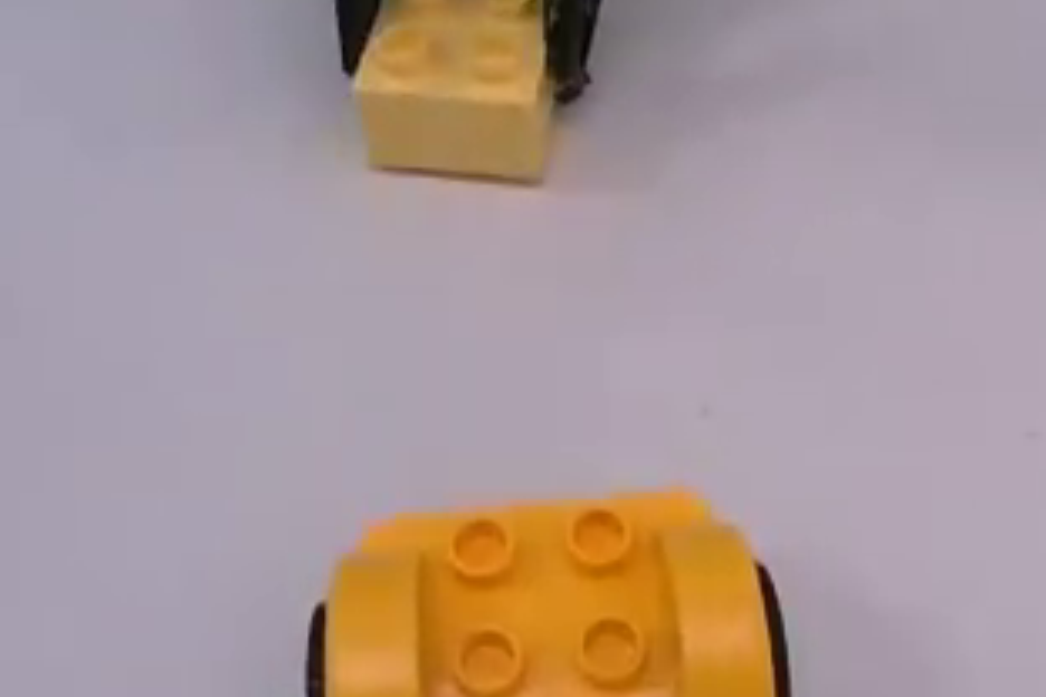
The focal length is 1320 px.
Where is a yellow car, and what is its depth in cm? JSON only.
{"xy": [548, 688], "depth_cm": 16.9}
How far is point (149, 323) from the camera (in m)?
0.221
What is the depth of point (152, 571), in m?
0.197
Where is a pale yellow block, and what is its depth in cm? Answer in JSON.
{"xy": [450, 85], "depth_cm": 22.6}
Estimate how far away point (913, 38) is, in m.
0.271
